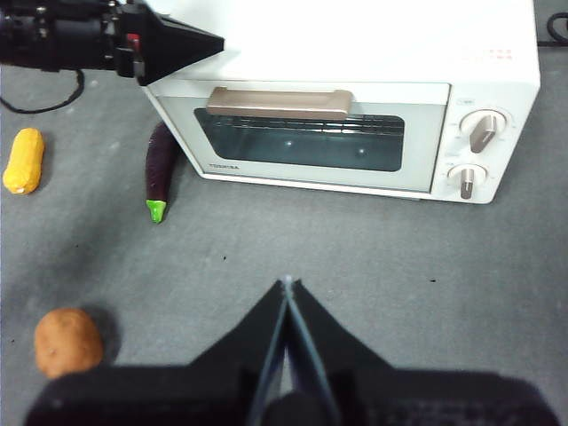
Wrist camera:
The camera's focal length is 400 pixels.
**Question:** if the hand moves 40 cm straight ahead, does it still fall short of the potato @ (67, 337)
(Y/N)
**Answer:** N.

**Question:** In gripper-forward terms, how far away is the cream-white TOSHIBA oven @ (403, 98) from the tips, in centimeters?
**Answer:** Around 25.6 cm.

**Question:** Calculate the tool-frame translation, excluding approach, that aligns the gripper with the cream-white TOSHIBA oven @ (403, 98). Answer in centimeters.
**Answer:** 9.7 cm to the right, then 3.8 cm up.

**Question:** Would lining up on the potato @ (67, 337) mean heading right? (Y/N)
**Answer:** N.

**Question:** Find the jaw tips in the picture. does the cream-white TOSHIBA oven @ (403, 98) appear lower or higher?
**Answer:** Higher.

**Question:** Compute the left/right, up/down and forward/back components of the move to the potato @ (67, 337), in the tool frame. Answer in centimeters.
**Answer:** 23.5 cm to the left, then 20.4 cm down, then 24.3 cm forward.

